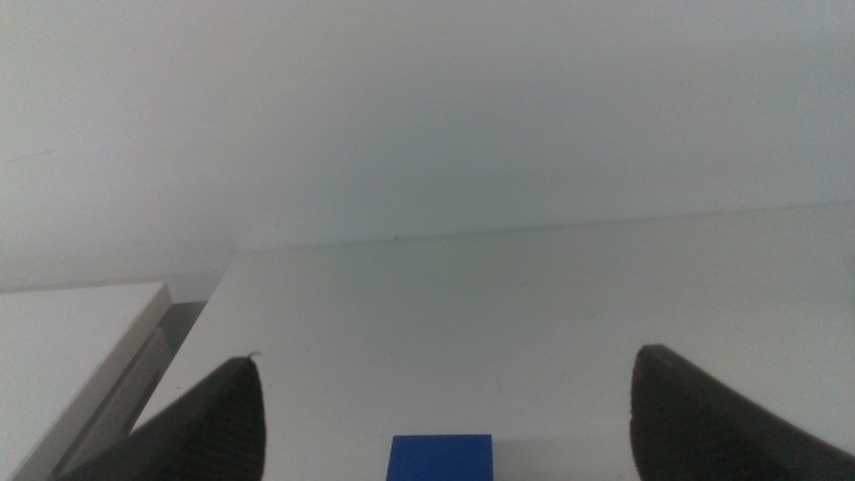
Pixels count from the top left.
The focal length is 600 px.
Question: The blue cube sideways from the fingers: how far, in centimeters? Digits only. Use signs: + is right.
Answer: 0.7

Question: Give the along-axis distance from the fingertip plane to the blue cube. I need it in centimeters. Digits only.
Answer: 13.6

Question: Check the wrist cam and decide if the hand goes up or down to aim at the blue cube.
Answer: down

